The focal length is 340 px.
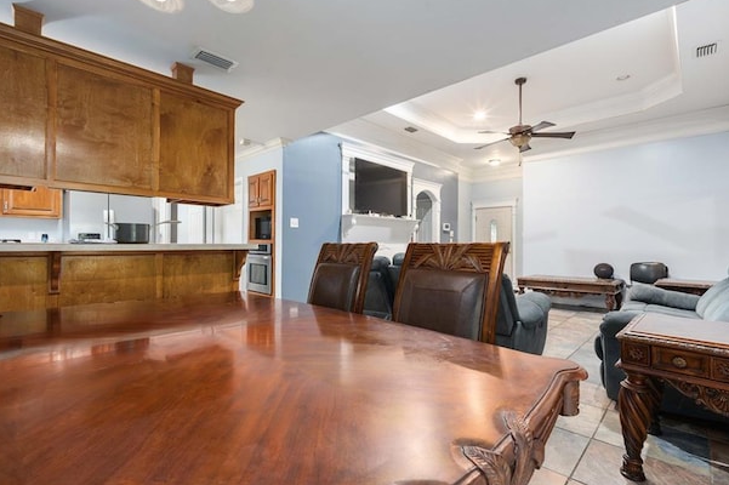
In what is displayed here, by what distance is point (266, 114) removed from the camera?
3.63 m

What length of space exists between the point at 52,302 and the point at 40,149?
919 mm

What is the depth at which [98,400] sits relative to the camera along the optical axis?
1.88ft

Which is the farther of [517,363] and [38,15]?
[38,15]

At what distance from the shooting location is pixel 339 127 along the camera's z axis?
4836mm

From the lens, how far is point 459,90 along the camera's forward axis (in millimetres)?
4433

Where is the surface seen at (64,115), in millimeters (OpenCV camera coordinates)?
(-1875, -794, 2104)

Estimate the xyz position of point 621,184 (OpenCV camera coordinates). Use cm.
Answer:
(411, -93, 561)

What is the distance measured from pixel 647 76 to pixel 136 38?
5.34 meters

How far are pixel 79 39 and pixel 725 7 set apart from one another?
4.63 m

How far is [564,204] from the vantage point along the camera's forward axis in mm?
6182

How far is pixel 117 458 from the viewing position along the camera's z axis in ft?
1.37

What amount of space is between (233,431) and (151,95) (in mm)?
2739

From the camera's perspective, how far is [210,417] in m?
0.52

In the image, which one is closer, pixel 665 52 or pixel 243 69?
pixel 243 69

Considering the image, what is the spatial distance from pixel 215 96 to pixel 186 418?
112 inches

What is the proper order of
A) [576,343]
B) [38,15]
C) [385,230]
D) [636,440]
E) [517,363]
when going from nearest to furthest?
[517,363] < [636,440] < [38,15] < [576,343] < [385,230]

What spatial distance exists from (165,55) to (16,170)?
1228 millimetres

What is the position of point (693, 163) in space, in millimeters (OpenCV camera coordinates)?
(4695, -1140, 5029)

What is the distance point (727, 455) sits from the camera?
1706mm

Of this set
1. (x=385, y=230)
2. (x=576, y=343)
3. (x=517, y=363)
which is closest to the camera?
(x=517, y=363)

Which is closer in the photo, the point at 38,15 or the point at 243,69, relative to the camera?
the point at 38,15

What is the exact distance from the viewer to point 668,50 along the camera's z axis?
3.60 meters
